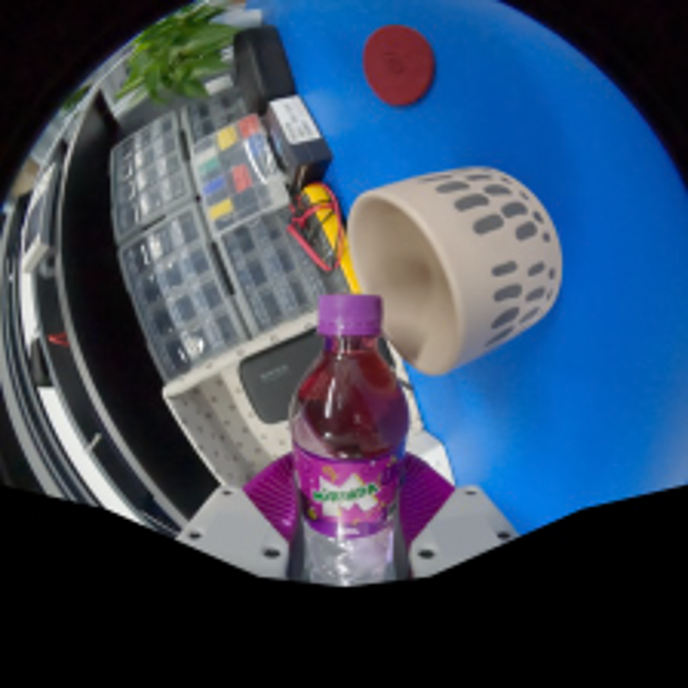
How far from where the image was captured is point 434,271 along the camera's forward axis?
0.17 meters

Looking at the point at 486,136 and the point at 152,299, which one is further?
the point at 152,299

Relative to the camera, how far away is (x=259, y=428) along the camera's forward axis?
43.5 centimetres

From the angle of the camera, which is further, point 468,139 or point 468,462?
point 468,462

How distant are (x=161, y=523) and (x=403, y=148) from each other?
2.270ft

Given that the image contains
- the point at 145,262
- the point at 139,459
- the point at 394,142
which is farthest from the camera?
the point at 145,262

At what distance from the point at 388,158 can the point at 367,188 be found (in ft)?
0.22

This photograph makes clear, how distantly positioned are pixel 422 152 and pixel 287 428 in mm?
445

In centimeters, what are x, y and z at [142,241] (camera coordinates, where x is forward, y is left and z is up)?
(34.2, 35.5, 17.8)

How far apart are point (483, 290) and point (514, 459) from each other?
0.23m

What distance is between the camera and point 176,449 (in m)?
0.42

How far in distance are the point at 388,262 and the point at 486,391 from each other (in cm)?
16.2

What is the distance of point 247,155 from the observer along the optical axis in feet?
1.05

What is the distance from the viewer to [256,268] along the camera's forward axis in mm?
416

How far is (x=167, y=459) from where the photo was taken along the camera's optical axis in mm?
362

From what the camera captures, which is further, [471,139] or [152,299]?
[152,299]

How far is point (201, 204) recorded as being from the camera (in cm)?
36.7

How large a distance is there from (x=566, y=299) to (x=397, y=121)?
7.31 inches

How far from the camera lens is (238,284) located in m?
0.41

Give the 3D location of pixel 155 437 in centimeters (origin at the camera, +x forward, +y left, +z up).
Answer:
(35.9, 33.3, -16.6)

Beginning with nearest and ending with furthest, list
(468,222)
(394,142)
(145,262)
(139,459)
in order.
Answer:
(468,222), (394,142), (139,459), (145,262)

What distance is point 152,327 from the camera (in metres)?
0.37

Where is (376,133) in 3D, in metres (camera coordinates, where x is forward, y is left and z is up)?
(0.194, -0.030, 0.197)
